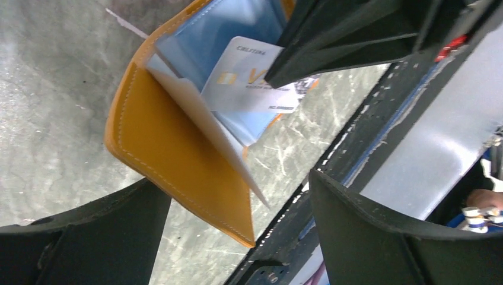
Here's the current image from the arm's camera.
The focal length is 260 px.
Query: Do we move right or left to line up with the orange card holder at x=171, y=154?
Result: left
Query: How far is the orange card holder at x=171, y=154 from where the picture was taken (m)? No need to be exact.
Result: 0.11
